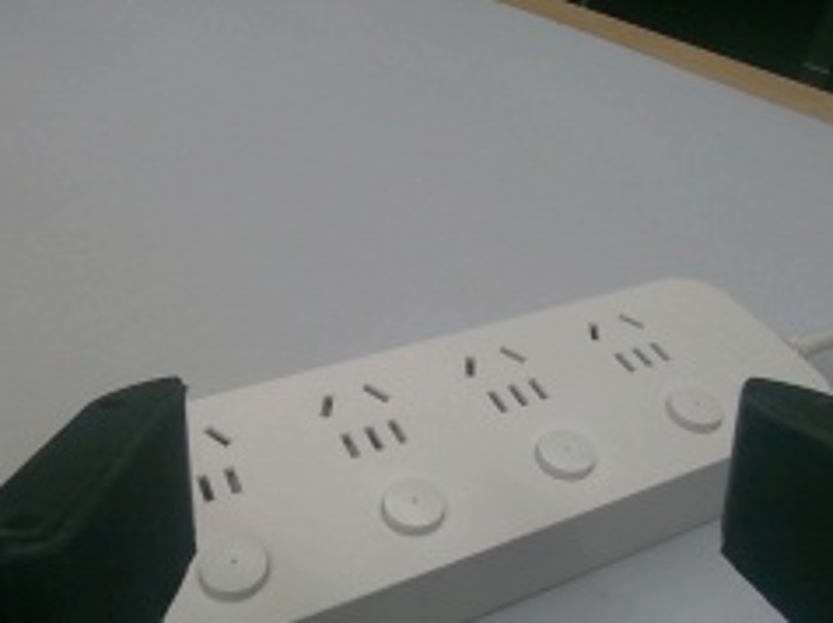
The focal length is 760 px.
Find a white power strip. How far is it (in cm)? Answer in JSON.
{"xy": [432, 474], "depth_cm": 17.8}
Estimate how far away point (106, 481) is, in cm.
7.5
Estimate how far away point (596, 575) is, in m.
0.198
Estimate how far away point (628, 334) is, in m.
0.220
